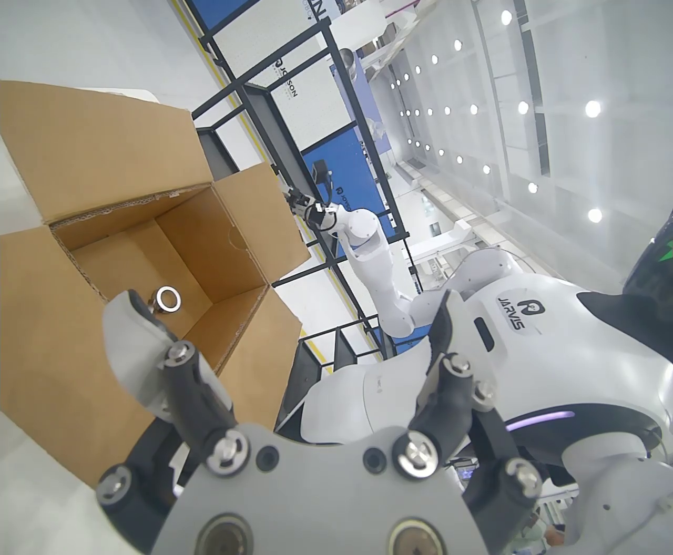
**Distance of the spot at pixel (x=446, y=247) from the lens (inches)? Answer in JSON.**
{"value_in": 219.8}

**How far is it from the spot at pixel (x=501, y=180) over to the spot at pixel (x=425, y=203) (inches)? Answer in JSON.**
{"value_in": 64.7}

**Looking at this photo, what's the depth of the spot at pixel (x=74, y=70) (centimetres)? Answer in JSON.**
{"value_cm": 104.6}

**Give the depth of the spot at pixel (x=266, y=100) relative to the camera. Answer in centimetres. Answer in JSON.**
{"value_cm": 108.3}

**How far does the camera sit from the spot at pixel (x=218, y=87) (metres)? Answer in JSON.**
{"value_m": 2.365}

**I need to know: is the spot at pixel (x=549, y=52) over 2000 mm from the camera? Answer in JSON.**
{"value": true}

